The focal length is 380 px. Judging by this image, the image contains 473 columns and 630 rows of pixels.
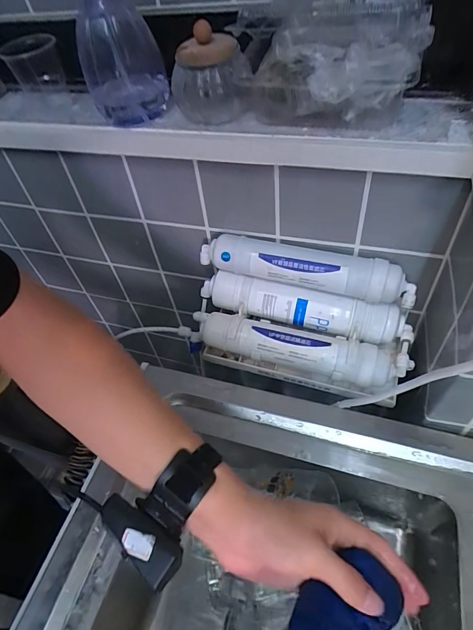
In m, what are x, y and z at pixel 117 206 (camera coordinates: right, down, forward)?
(-0.173, -0.158, 0.549)

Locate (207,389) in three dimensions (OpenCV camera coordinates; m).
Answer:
(-0.037, 0.093, 0.475)

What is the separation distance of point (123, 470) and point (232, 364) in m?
0.23

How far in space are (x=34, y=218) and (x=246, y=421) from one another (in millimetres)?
492

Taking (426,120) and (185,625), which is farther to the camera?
(185,625)

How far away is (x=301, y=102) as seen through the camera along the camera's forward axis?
382mm

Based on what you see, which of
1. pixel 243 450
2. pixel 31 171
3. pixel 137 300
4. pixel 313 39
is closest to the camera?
pixel 313 39

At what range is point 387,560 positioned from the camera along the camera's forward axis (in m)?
0.29

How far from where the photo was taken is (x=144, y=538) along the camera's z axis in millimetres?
272

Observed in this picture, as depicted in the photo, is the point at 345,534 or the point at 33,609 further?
the point at 33,609

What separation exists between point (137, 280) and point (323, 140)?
1.325ft

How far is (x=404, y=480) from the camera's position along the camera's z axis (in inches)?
15.41

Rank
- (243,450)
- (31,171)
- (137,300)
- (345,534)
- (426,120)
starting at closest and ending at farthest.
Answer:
1. (345,534)
2. (426,120)
3. (243,450)
4. (31,171)
5. (137,300)

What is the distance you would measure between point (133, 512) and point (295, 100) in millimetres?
405

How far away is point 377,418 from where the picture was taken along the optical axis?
1.412 feet

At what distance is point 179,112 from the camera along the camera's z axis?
438 millimetres

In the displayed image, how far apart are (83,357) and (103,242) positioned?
0.37 m

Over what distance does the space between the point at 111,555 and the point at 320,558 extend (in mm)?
229

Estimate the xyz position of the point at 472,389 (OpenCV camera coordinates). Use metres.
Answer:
(0.216, 0.068, 0.346)

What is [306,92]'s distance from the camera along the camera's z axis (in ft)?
1.18

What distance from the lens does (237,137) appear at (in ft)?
1.32

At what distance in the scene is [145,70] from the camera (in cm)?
43.5

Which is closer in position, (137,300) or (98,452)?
(98,452)
